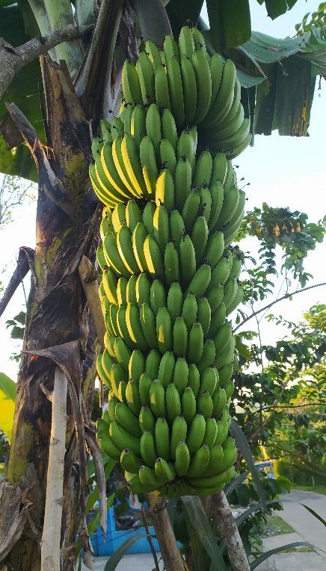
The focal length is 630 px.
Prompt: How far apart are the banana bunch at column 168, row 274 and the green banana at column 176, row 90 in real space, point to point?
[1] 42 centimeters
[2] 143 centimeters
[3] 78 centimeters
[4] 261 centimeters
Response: [1]

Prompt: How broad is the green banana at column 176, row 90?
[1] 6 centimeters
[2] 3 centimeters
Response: [2]

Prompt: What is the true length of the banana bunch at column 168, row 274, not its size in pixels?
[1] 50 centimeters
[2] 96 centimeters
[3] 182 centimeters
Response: [2]

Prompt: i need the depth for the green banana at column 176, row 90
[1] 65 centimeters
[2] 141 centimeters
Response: [2]

